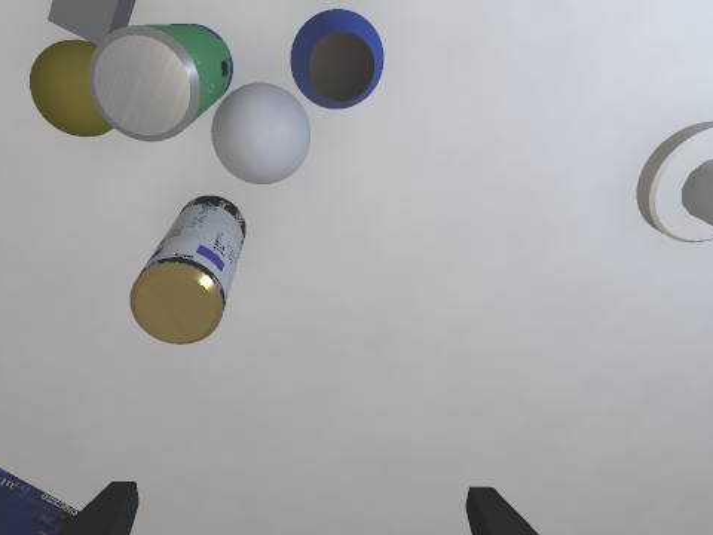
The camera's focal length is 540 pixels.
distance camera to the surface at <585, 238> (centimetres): 45
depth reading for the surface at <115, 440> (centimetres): 50
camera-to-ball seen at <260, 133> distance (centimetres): 33
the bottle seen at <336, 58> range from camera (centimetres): 24
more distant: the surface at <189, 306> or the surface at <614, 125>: surface at <614, 125>
